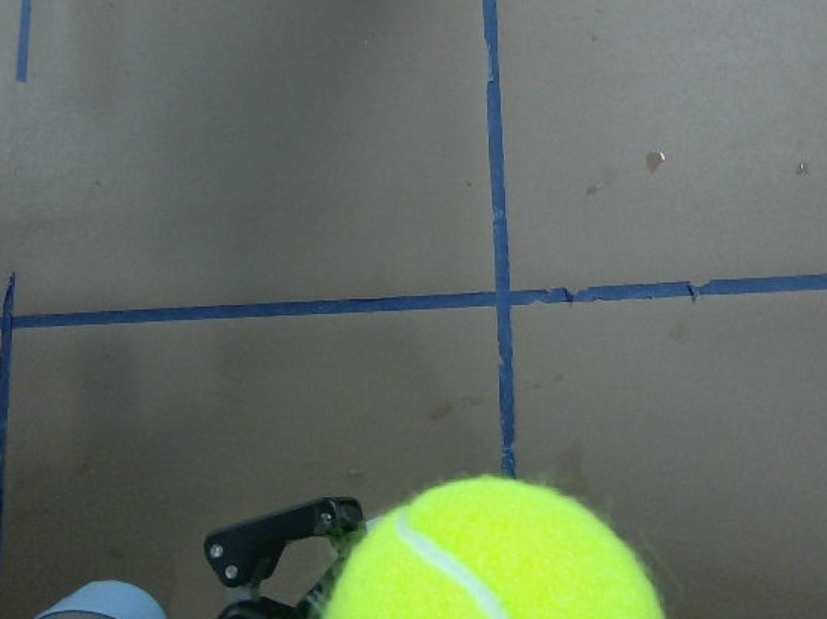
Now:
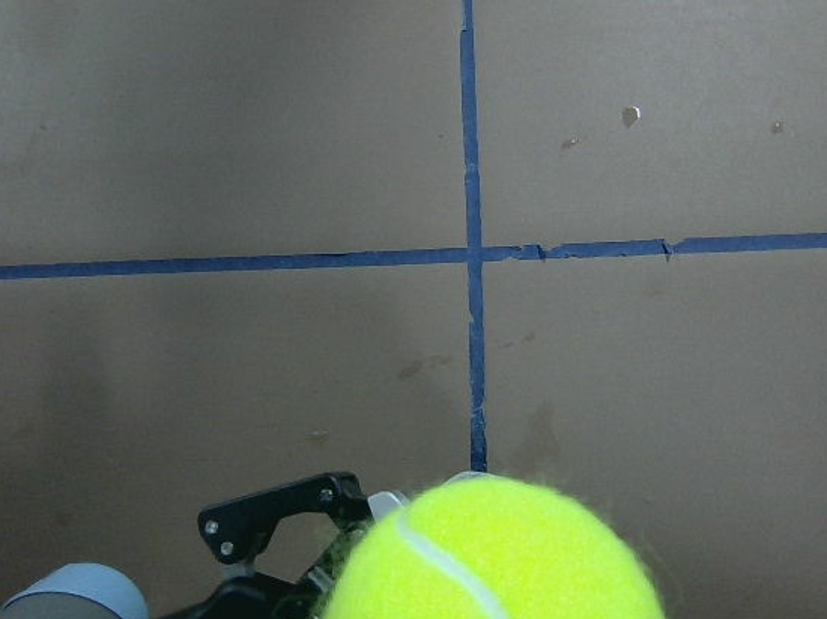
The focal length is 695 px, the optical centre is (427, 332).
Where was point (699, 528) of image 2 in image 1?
[730, 567]
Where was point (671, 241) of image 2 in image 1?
[696, 283]
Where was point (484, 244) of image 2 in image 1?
[513, 288]
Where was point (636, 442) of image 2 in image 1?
[665, 482]
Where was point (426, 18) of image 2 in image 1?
[454, 72]
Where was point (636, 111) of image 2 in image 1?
[660, 156]
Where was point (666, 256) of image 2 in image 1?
[692, 297]
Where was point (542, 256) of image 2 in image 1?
[568, 299]
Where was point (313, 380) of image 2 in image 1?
[349, 421]
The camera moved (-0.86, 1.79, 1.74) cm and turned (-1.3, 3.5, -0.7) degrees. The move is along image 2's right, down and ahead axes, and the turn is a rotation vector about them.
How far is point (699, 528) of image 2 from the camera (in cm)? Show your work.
Match in image 1: (730, 567)
Lens distortion: small
Corrected for the turn = (730, 567) rotated by (1.3, -3.5, 0.7) degrees = (676, 547)
Parallax in x = 676 - 699 = -23 px
Pixels from centre = 676 - 427 = 249 px
Depth = (focal length · move right - pixels from centre · move ahead) / parallax = (695 · (-0.86) - 249 · 1.74) / (-23) = (-597.7 - 433.26) / (-23) = -1030.96 / (-23) = 44.8 cm
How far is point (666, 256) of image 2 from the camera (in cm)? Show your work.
Match in image 1: (692, 297)
Lens distortion: small
Corrected for the turn = (692, 297) rotated by (1.3, -3.5, 0.7) degrees = (645, 285)
Parallax in y = 285 - 256 = 29 px
Pixels from centre = 285 - 332 = -47 px
Depth = (focal length · move down - pixels from centre · move ahead) / parallax = (695 · 1.79 - (-47) · 1.74) / 29 = (1244.05 - (-81.78)) / 29 = 1325.83 / 29 = 45.7 cm
